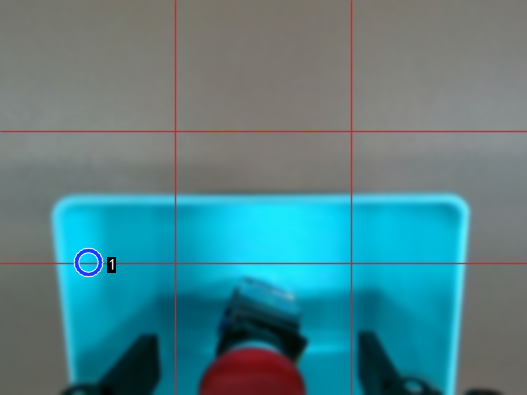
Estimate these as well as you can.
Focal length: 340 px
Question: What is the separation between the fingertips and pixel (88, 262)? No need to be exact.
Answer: Looks like 85 millimetres.

